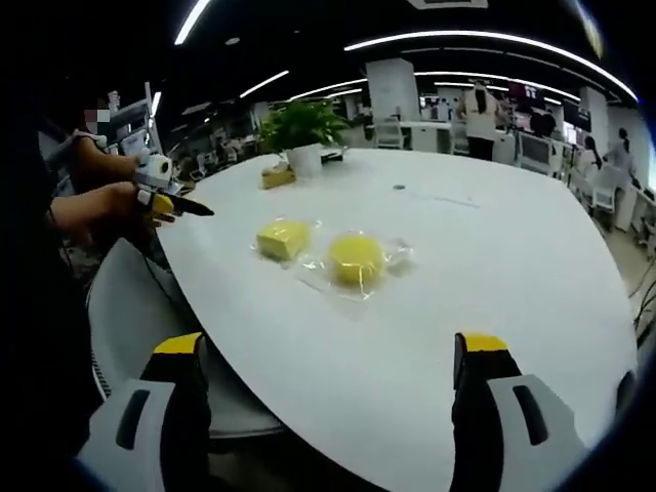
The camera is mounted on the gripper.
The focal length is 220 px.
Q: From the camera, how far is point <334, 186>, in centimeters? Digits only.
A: 70.1
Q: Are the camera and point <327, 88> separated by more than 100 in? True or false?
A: true
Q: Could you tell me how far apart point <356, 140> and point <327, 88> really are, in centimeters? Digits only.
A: 164.5
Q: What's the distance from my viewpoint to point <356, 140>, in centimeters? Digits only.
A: 503.6
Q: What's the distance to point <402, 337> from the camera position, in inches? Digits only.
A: 8.8
